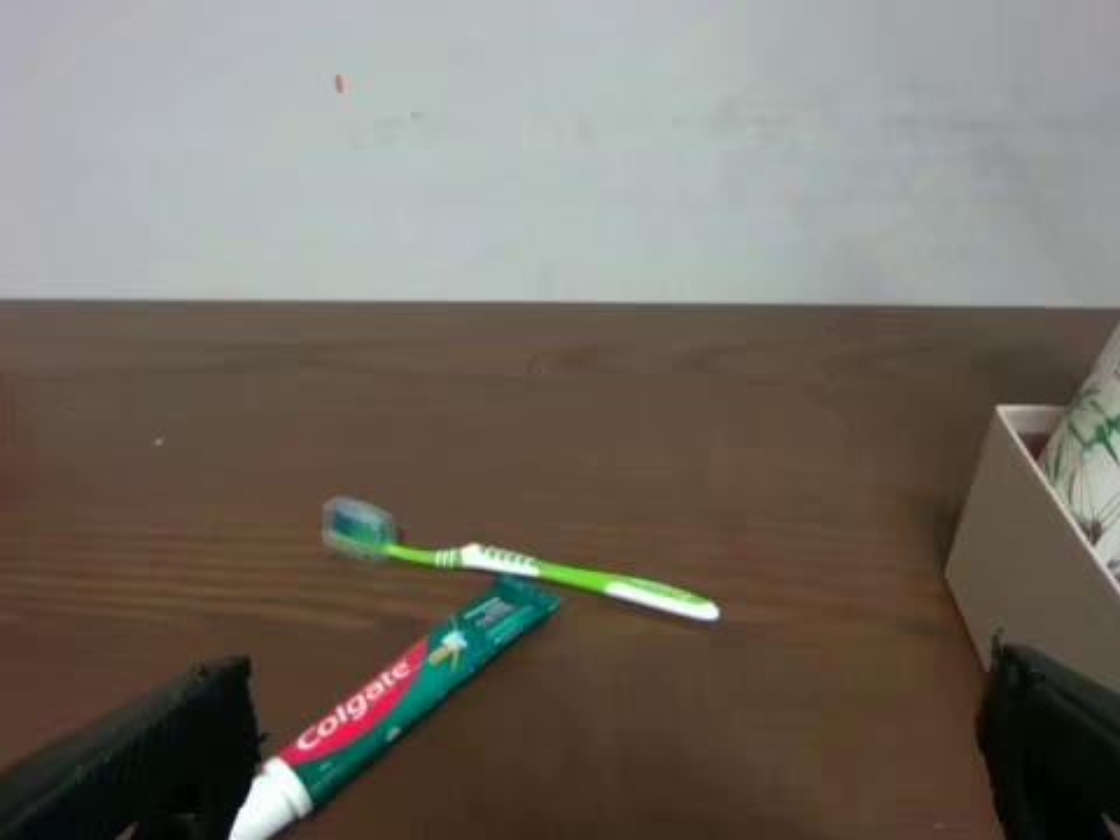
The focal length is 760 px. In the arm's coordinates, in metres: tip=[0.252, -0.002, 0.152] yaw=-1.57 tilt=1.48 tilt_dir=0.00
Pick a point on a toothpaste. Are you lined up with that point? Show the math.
Toothpaste: at (325, 757)
Where the gripper would land if lowered vertically: below the picture
Gap right in the picture ≈ -0.089 m
Gap up in the picture ≈ 0.093 m
Picture right, in the arm's axes = (cos(yaw), sin(yaw)) = (cos(-1.57), sin(-1.57)) = (0.001, -1.000)
Picture up, in the arm's axes = (-sin(yaw), cos(yaw)) = (1.000, 0.001)
Move = gap right × picture right + gap up × picture up = -0.089 × (0.001, -1.000) + 0.093 × (1.000, 0.001) = (0.093, 0.089) m
New position = tip + move = (0.252, -0.002) + (0.093, 0.089) = (0.345, 0.087) m
Length of the move = √(0.093² + 0.089²) = 0.129 m
Lined up (within 0.02 m)? 0.129 ≥ 0.02, so no
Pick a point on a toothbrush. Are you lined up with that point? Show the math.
Toothbrush: at (355, 523)
Where the gripper would land if lowered vertically: below the picture
Gap right in the picture ≈ -0.113 m
Gap up in the picture ≈ 0.215 m
Picture right, in the arm's axes = (cos(yaw), sin(yaw)) = (cos(-1.57), sin(-1.57)) = (0.001, -1.000)
Picture up, in the arm's axes = (-sin(yaw), cos(yaw)) = (1.000, 0.001)
Move = gap right × picture right + gap up × picture up = -0.113 × (0.001, -1.000) + 0.215 × (1.000, 0.001) = (0.215, 0.113) m
New position = tip + move = (0.252, -0.002) + (0.215, 0.113) = (0.467, 0.111) m
Length of the move = √(0.215² + 0.113²) = 0.243 m
Lined up (within 0.02 m)? 0.243 ≥ 0.02, so no
